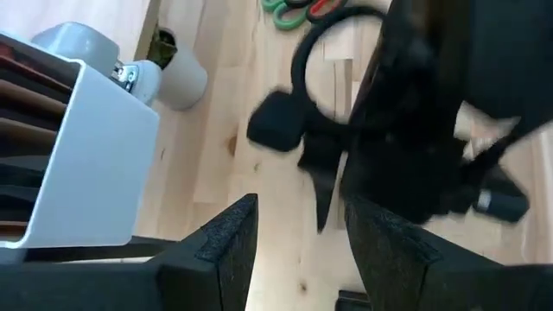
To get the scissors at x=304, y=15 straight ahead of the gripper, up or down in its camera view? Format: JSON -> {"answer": "up"}
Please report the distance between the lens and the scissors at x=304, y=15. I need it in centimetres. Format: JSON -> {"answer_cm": 35.4}
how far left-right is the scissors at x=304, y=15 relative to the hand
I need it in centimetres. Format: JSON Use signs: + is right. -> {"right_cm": 2.1}
